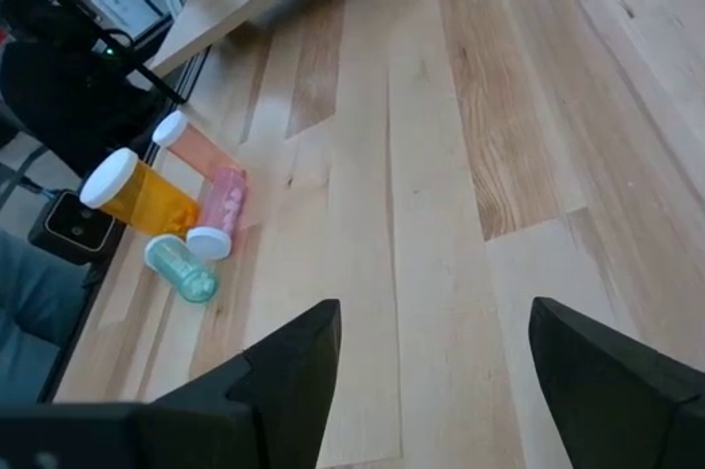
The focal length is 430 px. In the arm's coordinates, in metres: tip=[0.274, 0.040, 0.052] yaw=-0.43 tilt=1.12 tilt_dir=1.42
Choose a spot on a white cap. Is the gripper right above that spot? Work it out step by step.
White cap: at (106, 181)
Where the gripper would land: (510, 394)
Offset right in the image ~ -0.214 m
Offset up in the image ~ 0.148 m
Image right, in the arm's axes = (cos(yaw), sin(yaw)) = (cos(-0.43), sin(-0.43)) = (0.909, -0.417)
Image up, in the arm's axes = (-sin(yaw), cos(yaw)) = (0.417, 0.909)
Move = offset right * image right + offset up * image up = -0.214 * (0.909, -0.417) + 0.148 * (0.417, 0.909) = (-0.133, 0.224) m
Target = tip + move = (0.274, 0.040) + (-0.133, 0.224) = (0.141, 0.264) m
Length of the move = sqrt((-0.133)**2 + 0.224**2) = 0.261 m
Lined up (within 0.02 m)? 0.261 >= 0.02, so no
